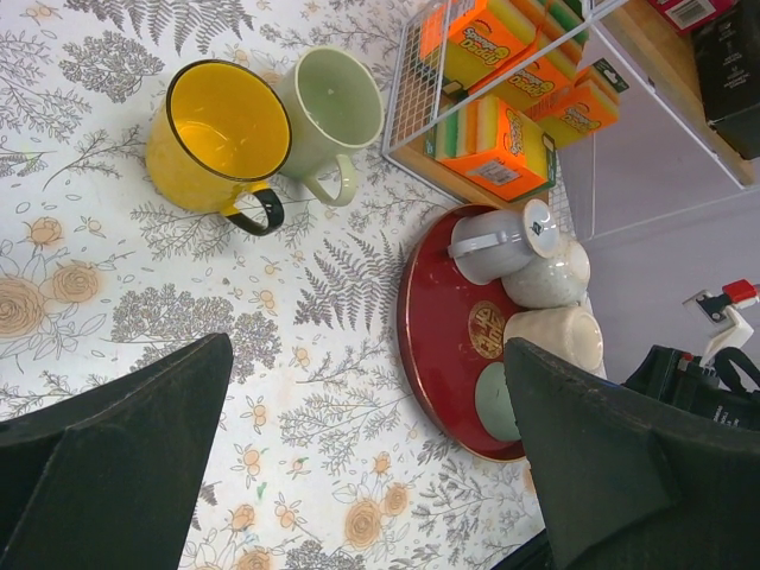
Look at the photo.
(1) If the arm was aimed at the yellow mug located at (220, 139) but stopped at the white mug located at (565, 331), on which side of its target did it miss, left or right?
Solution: Right
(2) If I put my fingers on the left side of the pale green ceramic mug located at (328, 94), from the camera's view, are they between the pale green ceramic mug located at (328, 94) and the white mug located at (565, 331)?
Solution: No
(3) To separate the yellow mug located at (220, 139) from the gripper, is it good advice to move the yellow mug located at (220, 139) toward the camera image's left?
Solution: Yes
